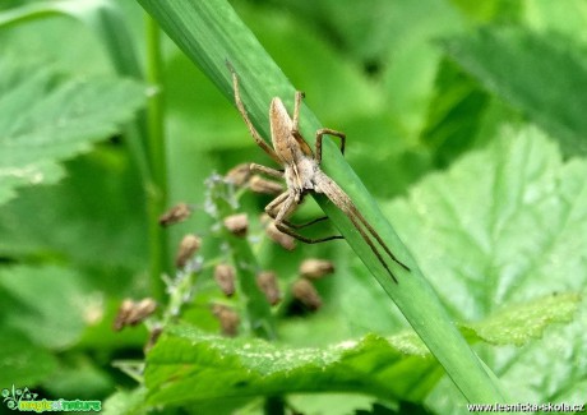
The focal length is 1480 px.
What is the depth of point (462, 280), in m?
0.224
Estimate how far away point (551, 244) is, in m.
0.223
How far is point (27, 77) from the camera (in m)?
0.260
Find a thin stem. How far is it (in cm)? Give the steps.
Pixel: (156, 161)
Opposite edges: (151, 18), (161, 299)
Apparent size = √((161 - 151)² + (299 - 18)²) = 281 px
Real size ≈ 5.1 cm
Depth = focal length · real size / apparent size = 1480 · 5.1 / 281 = 26.9 cm
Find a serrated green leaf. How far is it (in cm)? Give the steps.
Pixel: (326, 367)
Opposite edges: (146, 378), (571, 317)
Apparent size = √((571 - 146)² + (378 - 317)²) = 429 px
Real size ≈ 5.7 cm
Depth = focal length · real size / apparent size = 1480 · 5.7 / 429 = 19.7 cm
